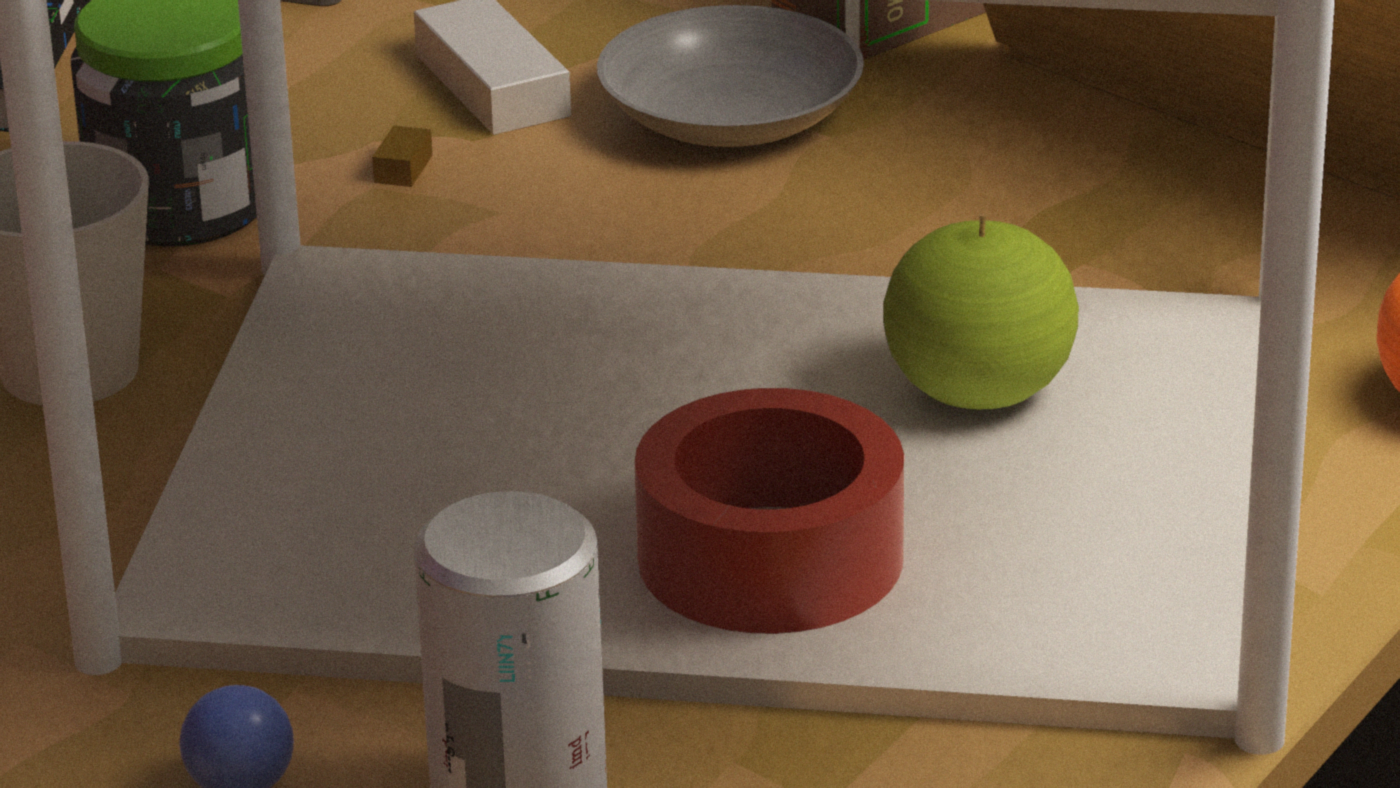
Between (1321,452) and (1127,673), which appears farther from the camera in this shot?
(1321,452)

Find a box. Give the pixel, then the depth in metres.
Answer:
(492, 64), 1.998 metres

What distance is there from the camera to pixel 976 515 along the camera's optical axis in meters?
1.67

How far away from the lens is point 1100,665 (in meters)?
1.57

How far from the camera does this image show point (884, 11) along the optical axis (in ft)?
6.71

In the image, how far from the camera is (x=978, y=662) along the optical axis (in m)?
1.58

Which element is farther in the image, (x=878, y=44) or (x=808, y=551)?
(x=878, y=44)

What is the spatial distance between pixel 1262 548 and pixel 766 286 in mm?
393

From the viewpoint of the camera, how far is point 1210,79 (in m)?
1.94

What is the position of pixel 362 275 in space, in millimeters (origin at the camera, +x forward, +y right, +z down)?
(1847, -154, -54)

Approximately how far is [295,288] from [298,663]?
0.29m

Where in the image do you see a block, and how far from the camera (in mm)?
(402, 156), 1942 mm

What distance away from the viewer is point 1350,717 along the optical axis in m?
1.60

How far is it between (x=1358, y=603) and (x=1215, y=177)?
1.185 feet

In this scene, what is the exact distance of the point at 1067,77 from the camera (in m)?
2.03

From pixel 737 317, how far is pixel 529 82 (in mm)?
234

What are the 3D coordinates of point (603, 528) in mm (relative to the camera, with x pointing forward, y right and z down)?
(1664, -40, 55)

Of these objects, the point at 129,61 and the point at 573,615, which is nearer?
the point at 573,615

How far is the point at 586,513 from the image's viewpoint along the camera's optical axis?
1.67 m
